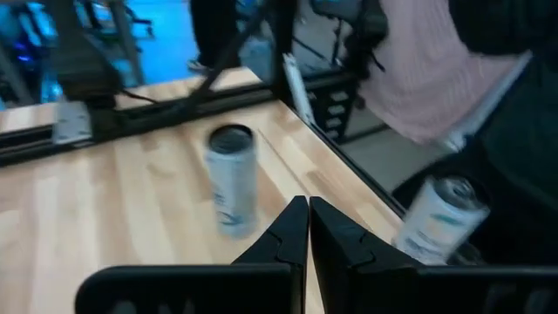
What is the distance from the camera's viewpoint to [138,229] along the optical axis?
39.3 centimetres

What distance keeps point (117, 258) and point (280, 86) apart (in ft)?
1.54

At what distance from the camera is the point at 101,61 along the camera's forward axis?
43.7 centimetres

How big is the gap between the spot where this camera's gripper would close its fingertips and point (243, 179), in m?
0.22

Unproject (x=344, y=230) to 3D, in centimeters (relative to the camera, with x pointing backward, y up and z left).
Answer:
(-7.5, -1.9, -1.7)

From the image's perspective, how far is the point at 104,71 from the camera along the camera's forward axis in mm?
440

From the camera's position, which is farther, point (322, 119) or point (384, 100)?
point (384, 100)

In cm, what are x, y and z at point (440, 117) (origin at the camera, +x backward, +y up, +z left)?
(-197.6, 30.1, -112.3)

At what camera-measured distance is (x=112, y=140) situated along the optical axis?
53.1cm

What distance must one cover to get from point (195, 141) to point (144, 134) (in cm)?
10.4

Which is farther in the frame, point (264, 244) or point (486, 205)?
point (486, 205)

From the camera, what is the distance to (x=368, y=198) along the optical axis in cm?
48.1

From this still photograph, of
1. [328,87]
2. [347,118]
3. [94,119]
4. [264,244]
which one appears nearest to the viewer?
[264,244]

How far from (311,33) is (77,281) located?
3357 mm

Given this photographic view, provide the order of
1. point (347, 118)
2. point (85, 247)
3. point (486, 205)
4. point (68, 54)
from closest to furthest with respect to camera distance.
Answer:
point (486, 205) → point (85, 247) → point (68, 54) → point (347, 118)

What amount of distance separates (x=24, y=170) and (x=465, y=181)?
628 mm

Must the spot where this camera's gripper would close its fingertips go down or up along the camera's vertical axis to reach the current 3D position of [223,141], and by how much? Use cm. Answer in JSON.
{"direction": "up", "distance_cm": 3.9}

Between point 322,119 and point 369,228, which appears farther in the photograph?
point 322,119

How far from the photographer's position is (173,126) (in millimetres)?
586

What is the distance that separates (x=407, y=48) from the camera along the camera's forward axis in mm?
2063

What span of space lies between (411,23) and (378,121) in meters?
0.76

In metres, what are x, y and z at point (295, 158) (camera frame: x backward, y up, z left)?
(-0.544, 0.003, -0.026)

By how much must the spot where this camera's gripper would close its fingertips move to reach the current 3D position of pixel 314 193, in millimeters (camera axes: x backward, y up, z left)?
(-370, -37, -45)

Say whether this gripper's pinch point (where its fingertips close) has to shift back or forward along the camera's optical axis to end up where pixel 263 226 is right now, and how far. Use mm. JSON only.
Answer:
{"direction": "forward", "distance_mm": 310}

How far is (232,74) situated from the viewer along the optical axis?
741mm

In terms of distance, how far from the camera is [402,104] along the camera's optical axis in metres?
2.23

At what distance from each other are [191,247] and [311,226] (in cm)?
33.5
